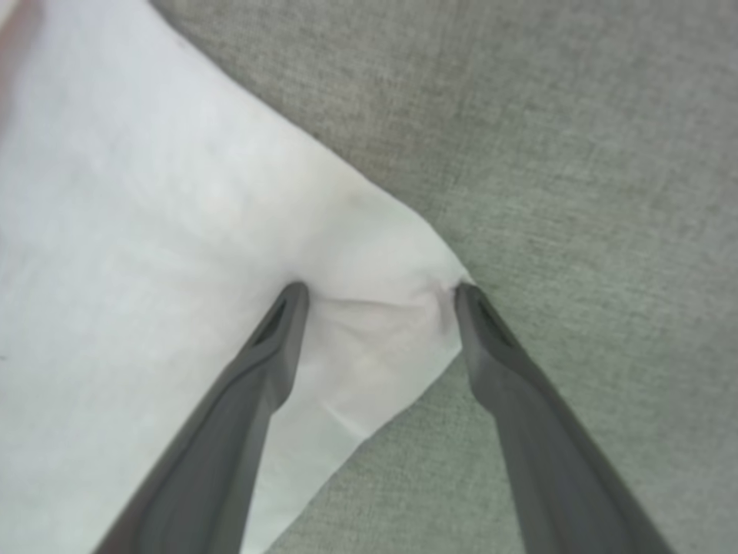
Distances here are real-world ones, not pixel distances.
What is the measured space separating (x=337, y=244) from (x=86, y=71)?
0.275 ft

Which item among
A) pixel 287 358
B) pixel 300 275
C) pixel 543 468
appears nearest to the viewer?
pixel 543 468

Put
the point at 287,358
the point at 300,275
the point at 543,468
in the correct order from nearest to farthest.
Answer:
1. the point at 543,468
2. the point at 287,358
3. the point at 300,275

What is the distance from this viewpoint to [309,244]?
11.1 centimetres

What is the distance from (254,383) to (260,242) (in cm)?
4.6

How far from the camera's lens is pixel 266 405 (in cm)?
8.1

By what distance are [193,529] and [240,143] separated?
9.1 centimetres

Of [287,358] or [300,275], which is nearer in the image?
[287,358]

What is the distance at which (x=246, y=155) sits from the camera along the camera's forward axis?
0.106 m

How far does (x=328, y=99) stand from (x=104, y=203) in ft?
0.234

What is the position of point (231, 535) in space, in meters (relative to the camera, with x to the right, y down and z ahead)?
(-0.023, 0.043, 0.062)

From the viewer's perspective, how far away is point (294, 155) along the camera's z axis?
0.106 meters

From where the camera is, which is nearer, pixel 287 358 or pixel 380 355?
pixel 287 358

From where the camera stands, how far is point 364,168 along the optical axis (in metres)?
0.109

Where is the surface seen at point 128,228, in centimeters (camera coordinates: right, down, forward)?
(-7.0, -1.4, 10.8)

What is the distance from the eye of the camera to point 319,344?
4.59 inches

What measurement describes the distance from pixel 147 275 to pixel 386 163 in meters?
0.078

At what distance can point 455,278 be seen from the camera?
0.109 m

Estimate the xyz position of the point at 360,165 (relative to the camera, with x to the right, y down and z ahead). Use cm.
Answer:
(-0.2, -3.3, 10.9)

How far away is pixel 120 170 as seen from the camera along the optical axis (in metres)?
0.105

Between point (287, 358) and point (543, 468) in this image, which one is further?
point (287, 358)

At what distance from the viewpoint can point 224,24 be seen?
10.0cm

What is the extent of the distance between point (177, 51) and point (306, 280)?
0.238ft
